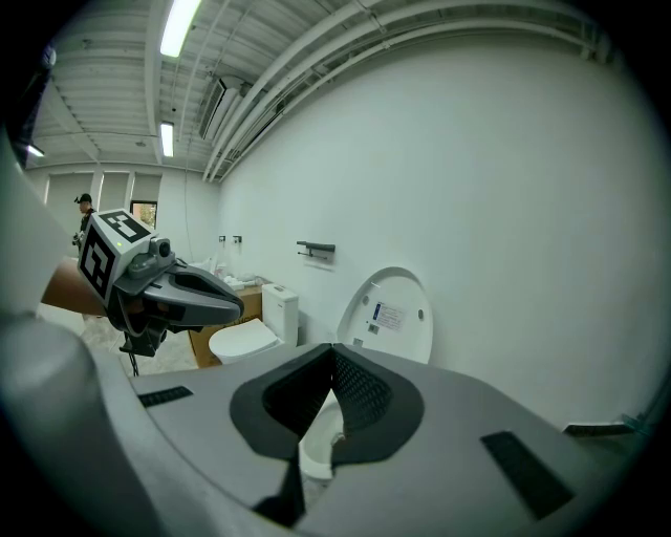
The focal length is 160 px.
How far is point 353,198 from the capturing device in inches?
36.74

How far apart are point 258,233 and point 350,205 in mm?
1337

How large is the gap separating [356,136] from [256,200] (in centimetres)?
152.1

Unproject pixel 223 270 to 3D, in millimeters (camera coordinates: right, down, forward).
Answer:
(-1879, 71, 2420)

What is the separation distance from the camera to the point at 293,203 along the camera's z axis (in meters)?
1.337

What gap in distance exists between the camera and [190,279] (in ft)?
0.522

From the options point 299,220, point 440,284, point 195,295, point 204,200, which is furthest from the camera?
point 204,200

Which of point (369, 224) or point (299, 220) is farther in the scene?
point (299, 220)

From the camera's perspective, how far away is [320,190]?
3.666 ft

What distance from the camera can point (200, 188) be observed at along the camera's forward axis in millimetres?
3262

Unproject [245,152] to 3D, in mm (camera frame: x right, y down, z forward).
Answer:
(-1451, -1888, 2114)

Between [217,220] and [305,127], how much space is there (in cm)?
375.2

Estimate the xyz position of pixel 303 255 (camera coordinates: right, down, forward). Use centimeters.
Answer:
(-23.9, -8.5, 126.3)

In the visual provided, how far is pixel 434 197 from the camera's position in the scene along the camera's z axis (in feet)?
2.101

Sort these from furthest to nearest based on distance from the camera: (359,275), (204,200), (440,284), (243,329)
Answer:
(204,200)
(243,329)
(359,275)
(440,284)

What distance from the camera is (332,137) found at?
1015 mm

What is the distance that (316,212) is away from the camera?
115.4cm

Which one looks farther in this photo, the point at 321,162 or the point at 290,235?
the point at 290,235

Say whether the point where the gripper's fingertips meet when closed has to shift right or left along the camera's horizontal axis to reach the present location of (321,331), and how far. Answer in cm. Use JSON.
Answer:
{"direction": "left", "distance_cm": 8.4}

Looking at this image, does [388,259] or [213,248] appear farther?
[213,248]

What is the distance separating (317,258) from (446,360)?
1008 millimetres

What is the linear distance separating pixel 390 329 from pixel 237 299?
70.8cm

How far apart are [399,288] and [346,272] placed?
14.83 inches

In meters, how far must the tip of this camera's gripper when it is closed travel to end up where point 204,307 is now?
0.116

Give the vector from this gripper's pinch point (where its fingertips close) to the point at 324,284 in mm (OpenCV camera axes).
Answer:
(-55, 81, 1015)

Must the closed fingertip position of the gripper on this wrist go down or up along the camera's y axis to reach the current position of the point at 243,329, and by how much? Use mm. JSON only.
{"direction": "down", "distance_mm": 433}

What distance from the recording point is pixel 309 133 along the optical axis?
117.9 cm
